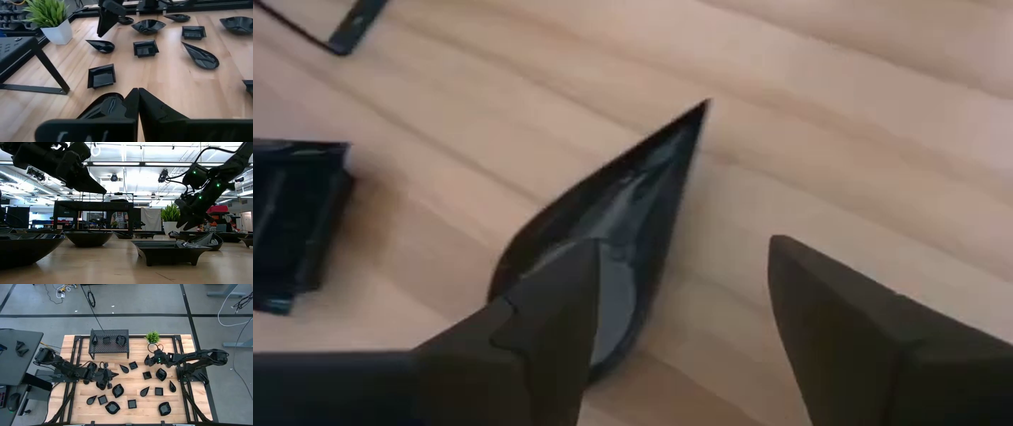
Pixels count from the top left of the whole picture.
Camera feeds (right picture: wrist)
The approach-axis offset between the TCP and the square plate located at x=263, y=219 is 2.5 inches.
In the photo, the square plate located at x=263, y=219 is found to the left of the gripper.
